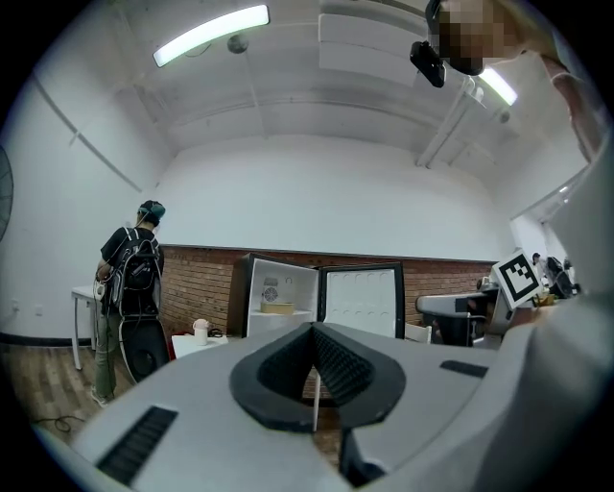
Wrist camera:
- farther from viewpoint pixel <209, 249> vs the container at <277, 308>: Pixel <209, 249>.
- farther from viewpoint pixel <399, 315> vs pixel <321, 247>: Pixel <321, 247>.
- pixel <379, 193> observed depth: 1.42 m.
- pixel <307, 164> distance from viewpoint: 1.53 m.
